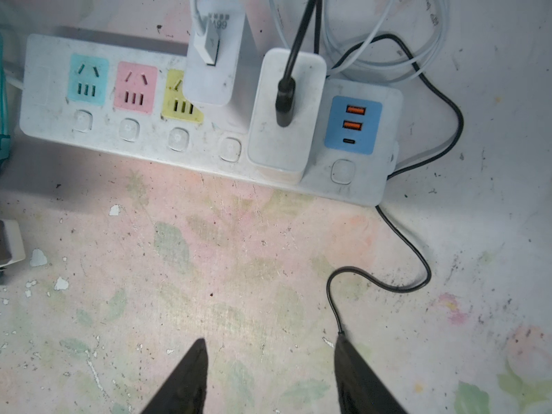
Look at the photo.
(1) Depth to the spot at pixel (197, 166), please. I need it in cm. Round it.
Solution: 18 cm
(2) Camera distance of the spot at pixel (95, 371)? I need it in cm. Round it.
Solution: 22 cm
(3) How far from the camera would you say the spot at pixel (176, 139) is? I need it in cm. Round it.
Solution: 18 cm
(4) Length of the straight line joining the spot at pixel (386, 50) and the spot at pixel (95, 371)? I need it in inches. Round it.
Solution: 15 in
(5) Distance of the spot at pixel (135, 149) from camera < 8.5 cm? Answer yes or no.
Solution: no
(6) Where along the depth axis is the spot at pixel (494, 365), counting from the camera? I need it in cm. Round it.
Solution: 19 cm
